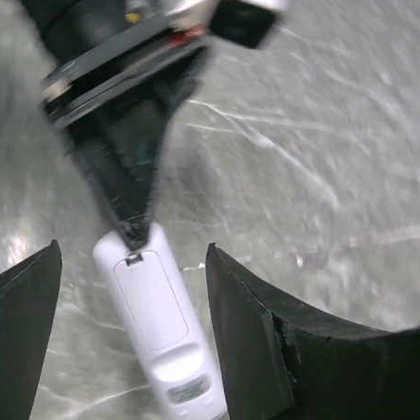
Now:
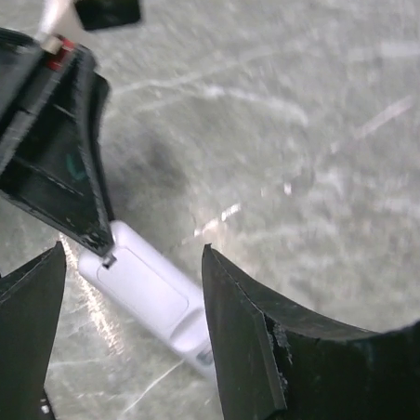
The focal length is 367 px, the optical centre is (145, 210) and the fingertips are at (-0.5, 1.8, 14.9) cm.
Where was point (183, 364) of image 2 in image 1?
[143, 390]
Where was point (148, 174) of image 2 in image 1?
[175, 189]
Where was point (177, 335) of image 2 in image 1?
[162, 362]
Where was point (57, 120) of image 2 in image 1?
[144, 98]
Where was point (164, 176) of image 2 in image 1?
[190, 197]
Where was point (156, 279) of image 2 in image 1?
[169, 294]
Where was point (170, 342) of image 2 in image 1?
[150, 364]
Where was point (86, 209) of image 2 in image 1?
[137, 197]
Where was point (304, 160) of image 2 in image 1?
[323, 241]
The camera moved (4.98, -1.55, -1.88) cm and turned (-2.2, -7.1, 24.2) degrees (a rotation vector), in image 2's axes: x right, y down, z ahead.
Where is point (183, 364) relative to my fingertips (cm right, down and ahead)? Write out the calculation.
In image 1: (143, 390)
Lens distortion: small
Corrected for the turn = (143, 390) rotated by (2.2, 7.1, -24.2) degrees = (258, 352)
Parallax in x = 258 − 183 = 75 px
Pixels from centre = 258 − 145 = 113 px
Depth = (focal length × move right − pixels from centre × move ahead) ÷ parallax = (367 × 4.98 − 113 × (-1.88)) ÷ 75 = (1827.66 − (-212.44)) ÷ 75 = 2040.1 ÷ 75 = 27.2 cm
Right of the camera = (x − centre x) × depth ÷ focal length = (183 − 145) × 27.2 ÷ 367 = 2.8 cm
Down from the camera = (y − centre y) × depth ÷ focal length = (364 − 210) × 27.2 ÷ 367 = 11.4 cm
Offset = (right, down, depth) − fingertips = (2.8, 11.4, 27.2) − (-0.5, 1.8, 14.9) = (3.3, 9.6, 12.3) cm
Between the fingers? no
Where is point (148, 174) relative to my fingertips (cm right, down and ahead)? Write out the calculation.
In image 1: (175, 189)
Lens distortion: small
Corrected for the turn = (175, 189) rotated by (2.2, 7.1, -24.2) degrees = (206, 155)
Parallax in x = 206 − 148 = 58 px
Pixels from centre = 206 − 145 = 61 px
Depth = (focal length × move right − pixels from centre × move ahead) ÷ parallax = (367 × 4.98 − 61 × (-1.88)) ÷ 58 = (1827.66 − (-114.68)) ÷ 58 = 1942.34 ÷ 58 = 33.5 cm
Right of the camera = (x − centre x) × depth ÷ focal length = (148 − 145) × 33.5 ÷ 367 = 0.3 cm
Down from the camera = (y − centre y) × depth ÷ focal length = (174 − 210) × 33.5 ÷ 367 = -3.3 cm
Offset = (right, down, depth) − fingertips = (0.3, -3.3, 33.5) − (-0.5, 1.8, 14.9) = (0.8, -5.1, 18.6) cm
Between the fingers? no
